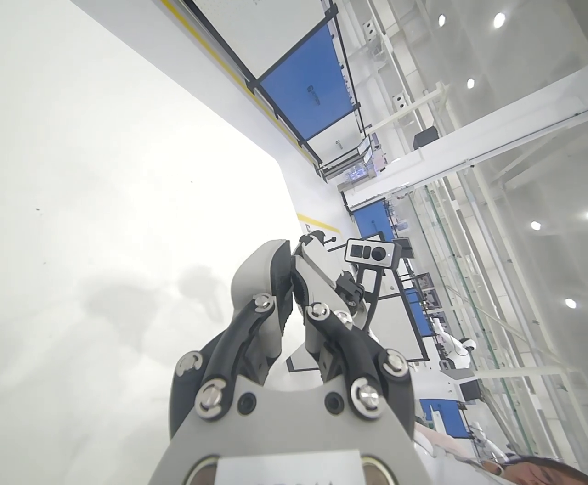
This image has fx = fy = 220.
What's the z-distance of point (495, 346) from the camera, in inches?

Roughly 140.2in

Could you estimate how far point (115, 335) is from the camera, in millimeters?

Roughly 210mm

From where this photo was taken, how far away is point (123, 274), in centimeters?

Roughly 23.4cm

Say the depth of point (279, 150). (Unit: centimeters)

Roughly 225.0cm

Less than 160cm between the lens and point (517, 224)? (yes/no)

No

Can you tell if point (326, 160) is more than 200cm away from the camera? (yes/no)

Yes

